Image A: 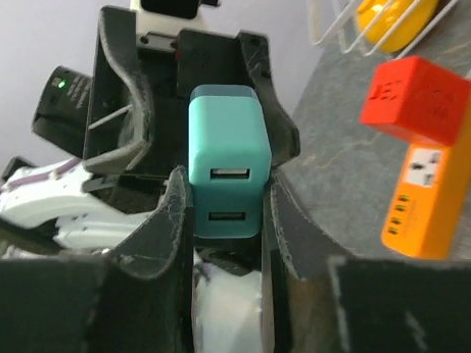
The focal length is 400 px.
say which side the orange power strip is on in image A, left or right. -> right
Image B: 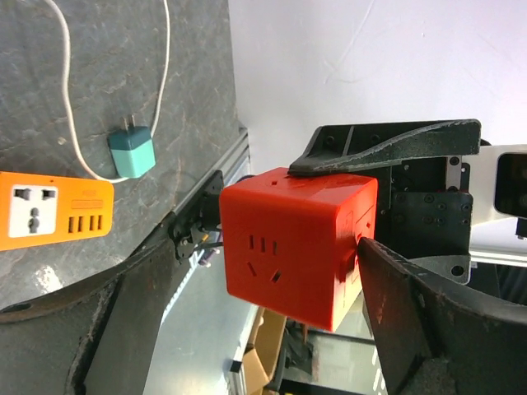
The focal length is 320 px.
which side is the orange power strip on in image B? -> left
